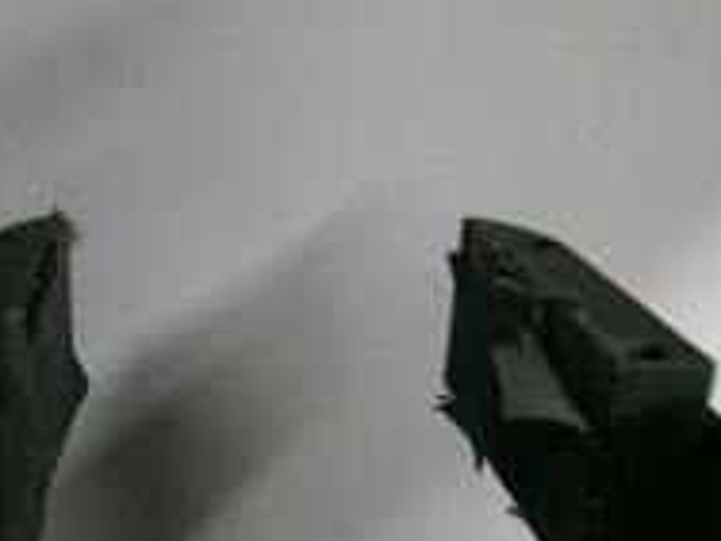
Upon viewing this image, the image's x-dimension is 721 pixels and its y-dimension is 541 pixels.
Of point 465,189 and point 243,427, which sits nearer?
point 243,427

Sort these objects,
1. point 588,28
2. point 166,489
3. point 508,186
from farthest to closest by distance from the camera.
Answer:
point 588,28 → point 508,186 → point 166,489

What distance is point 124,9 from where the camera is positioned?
0.15 metres

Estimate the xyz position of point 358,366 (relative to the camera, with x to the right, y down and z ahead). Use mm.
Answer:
(-1, 16, 145)

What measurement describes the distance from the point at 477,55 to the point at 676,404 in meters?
0.11

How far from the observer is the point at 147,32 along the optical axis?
14.6cm

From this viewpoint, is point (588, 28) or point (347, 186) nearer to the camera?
point (347, 186)

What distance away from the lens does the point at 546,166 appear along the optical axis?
0.17 metres

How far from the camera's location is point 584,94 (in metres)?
0.18

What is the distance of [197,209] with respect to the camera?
14.1 cm

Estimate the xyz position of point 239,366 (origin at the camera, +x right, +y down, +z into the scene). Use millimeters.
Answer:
(-20, 16, 136)

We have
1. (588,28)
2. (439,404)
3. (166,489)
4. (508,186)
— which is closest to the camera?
(166,489)

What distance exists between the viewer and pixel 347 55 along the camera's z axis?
0.16 metres

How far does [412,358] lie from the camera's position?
149mm

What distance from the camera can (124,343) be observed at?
0.423ft

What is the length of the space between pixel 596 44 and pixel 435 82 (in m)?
0.04

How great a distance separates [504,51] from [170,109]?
2.86 inches

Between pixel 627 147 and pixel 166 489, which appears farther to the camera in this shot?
pixel 627 147

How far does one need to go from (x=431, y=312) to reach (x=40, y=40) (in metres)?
0.08

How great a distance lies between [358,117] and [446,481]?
6.7 cm

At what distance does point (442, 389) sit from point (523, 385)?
66 millimetres

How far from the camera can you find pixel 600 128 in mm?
182

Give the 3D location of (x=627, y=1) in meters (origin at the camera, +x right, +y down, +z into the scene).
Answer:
(0.058, -0.060, 0.197)
